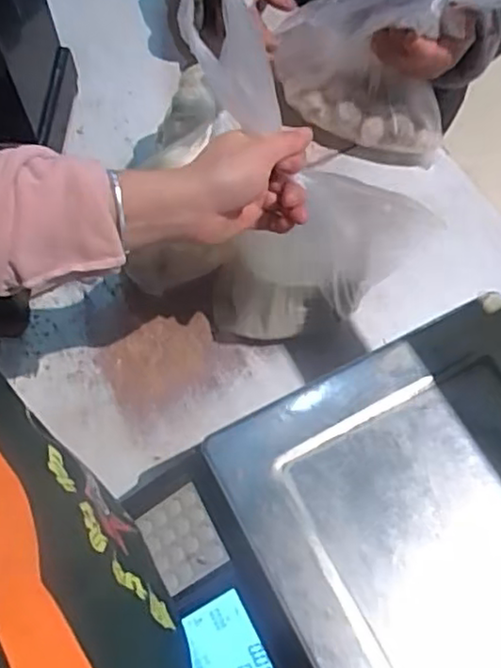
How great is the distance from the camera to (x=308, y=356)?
27.98 inches

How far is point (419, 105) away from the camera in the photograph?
766 millimetres

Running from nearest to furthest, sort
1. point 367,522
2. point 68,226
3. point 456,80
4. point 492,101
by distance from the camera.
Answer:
point 68,226 → point 367,522 → point 456,80 → point 492,101

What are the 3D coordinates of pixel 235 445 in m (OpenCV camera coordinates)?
(-0.012, 0.089, 0.524)

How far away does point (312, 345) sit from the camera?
0.709 metres

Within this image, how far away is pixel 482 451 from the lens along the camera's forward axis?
514mm

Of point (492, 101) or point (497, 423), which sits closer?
point (497, 423)

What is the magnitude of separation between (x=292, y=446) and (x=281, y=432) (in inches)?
0.55

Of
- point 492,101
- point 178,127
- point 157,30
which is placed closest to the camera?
point 178,127

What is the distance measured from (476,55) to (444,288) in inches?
9.79

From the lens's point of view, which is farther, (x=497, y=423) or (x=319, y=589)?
(x=497, y=423)

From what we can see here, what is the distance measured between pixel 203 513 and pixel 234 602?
0.242 feet

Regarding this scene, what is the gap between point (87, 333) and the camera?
72.9cm

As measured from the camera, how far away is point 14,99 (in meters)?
0.686

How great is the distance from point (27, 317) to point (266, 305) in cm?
27.5

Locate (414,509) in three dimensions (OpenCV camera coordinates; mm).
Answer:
(124, 132, 497)

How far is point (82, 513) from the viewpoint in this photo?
0.359 metres

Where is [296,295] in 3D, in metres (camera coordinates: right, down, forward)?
(0.044, -0.037, 0.647)

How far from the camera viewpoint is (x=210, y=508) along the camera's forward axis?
1.731 ft

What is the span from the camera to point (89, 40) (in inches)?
35.30

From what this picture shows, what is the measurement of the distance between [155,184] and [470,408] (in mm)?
299

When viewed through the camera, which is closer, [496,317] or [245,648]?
[245,648]

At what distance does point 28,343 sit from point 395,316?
1.343 feet
